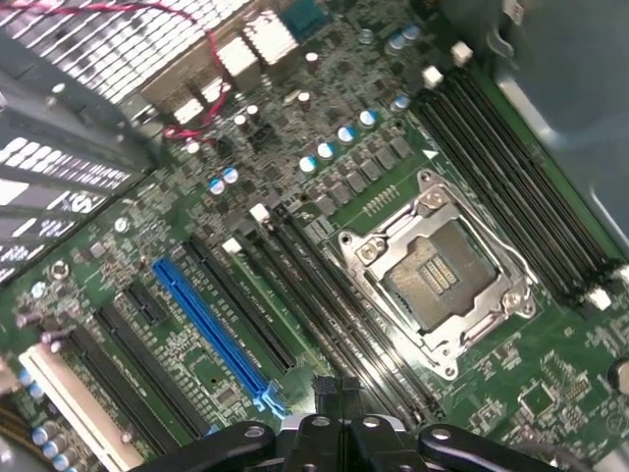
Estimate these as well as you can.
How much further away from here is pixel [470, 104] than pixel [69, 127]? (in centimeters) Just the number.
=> 7.4
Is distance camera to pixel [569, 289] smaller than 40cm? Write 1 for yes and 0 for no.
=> 1
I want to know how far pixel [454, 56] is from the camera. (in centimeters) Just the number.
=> 21.0
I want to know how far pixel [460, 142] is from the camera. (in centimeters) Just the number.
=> 22.3
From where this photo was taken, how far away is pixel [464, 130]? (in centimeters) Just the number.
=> 22.0
